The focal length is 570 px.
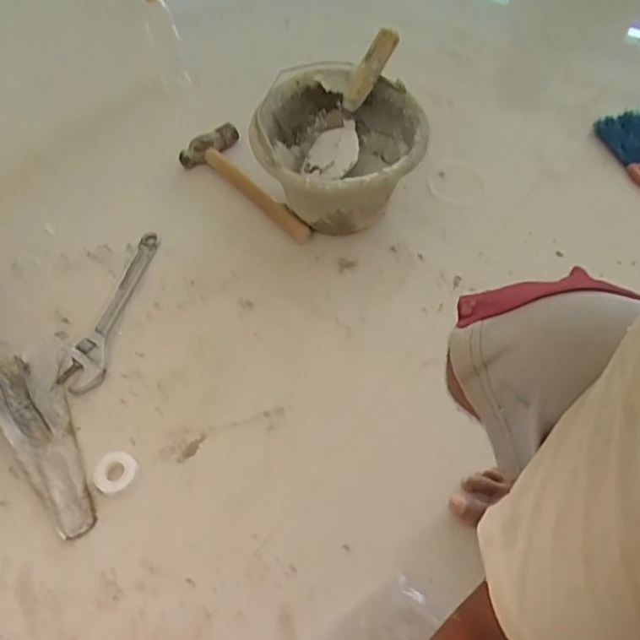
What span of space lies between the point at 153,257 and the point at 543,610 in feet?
2.544

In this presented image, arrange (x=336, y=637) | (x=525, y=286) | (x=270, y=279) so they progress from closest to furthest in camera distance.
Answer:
1. (x=525, y=286)
2. (x=336, y=637)
3. (x=270, y=279)

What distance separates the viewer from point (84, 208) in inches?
37.91

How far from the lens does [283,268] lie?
873 mm

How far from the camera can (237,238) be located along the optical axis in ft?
2.975

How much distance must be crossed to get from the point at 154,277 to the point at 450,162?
534 mm

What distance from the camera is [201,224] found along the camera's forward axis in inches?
36.42

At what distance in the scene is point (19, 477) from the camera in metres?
0.719

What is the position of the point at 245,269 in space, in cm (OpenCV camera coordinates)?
(-11.5, -7.8, 87.3)

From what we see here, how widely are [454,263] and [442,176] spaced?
0.623 feet

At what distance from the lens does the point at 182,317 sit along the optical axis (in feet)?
2.763

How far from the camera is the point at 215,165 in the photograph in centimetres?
99.9

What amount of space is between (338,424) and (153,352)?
0.942 feet

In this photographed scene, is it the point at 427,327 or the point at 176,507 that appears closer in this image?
the point at 176,507

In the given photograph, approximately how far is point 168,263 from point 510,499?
0.701 meters

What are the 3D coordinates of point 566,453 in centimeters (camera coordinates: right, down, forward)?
(12.0, 6.5, 27.6)

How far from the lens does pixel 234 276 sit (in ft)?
2.866

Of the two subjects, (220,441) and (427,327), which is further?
(427,327)

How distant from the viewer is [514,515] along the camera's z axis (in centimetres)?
30.3

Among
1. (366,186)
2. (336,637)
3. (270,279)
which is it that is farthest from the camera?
(270,279)

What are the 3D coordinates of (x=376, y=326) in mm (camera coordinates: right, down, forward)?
(82, 9, 823)

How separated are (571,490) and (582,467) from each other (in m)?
0.014
